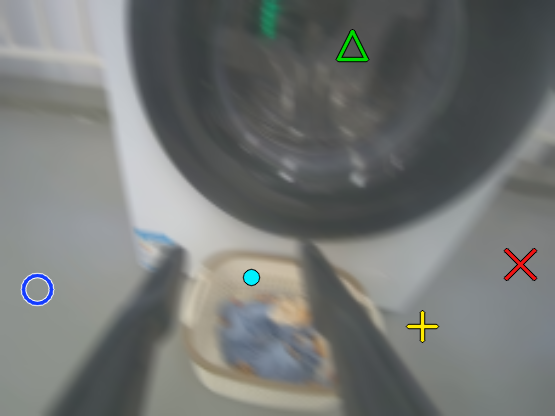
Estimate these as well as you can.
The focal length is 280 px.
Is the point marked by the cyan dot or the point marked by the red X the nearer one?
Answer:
point marked by the cyan dot
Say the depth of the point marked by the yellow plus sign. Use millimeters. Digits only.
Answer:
638
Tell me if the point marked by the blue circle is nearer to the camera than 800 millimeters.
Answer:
yes
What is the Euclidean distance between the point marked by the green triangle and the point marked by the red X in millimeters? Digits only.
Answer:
861
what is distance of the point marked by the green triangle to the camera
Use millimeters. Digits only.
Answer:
375
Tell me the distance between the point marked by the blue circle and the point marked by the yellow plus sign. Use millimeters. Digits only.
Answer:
798
